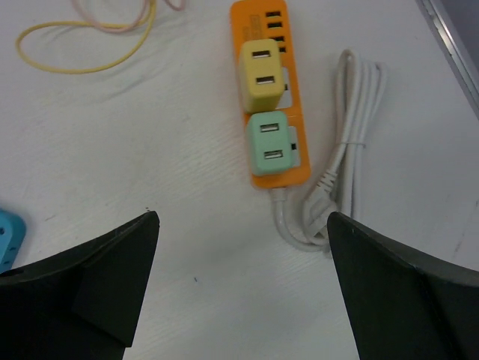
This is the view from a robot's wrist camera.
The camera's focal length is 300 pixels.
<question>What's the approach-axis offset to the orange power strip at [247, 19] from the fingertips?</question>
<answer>The forward distance from the fingertips along the approach axis to the orange power strip at [247, 19] is 0.175 metres.</answer>
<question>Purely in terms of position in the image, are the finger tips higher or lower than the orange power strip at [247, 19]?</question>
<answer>The finger tips are lower in the image.</answer>
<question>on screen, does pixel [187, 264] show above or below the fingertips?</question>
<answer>In the image, pixel [187, 264] is below the fingertips.</answer>
